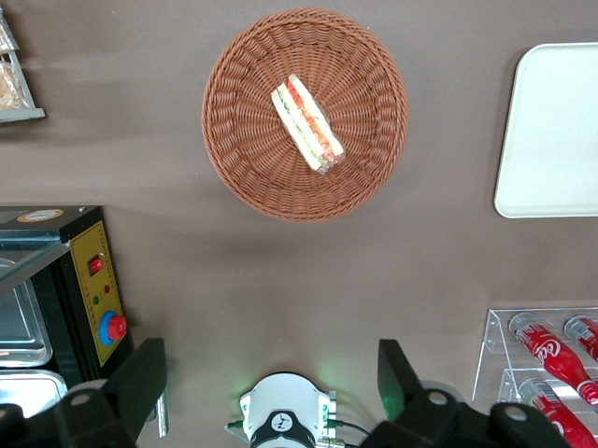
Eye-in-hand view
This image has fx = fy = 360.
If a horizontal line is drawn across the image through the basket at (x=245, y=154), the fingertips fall below it.
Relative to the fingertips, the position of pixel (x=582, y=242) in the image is higher.
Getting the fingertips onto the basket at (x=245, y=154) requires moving 7.4 cm left, 10.0 cm up and 43.2 cm forward.
